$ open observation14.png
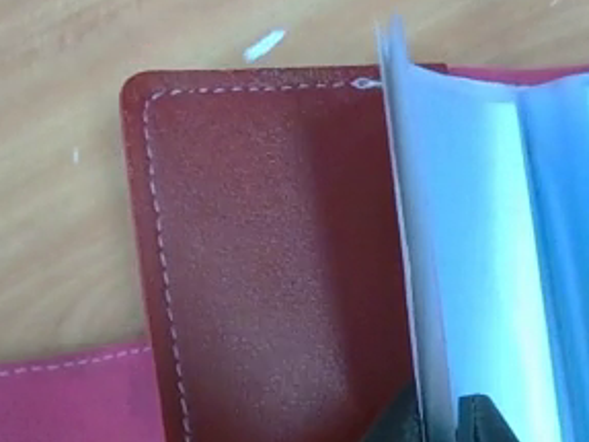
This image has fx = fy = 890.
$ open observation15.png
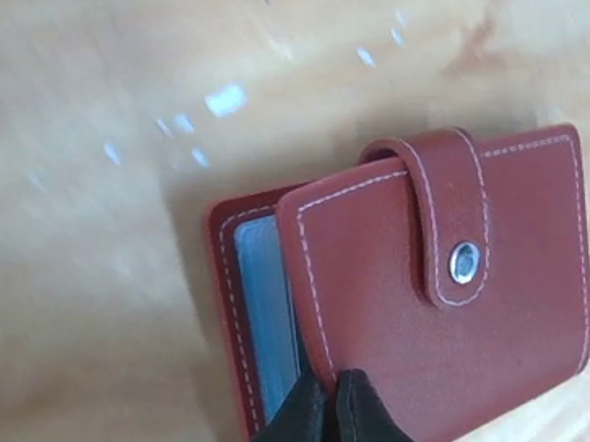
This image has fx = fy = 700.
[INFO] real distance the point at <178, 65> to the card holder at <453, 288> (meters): 0.074
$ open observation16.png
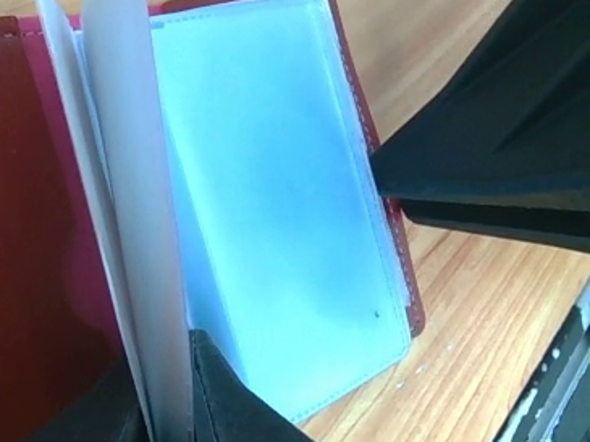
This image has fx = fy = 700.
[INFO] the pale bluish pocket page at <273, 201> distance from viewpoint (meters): 0.161
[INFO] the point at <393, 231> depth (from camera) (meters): 0.191
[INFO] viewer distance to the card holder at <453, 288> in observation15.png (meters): 0.155
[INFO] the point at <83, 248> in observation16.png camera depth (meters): 0.129
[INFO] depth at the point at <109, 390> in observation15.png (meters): 0.139
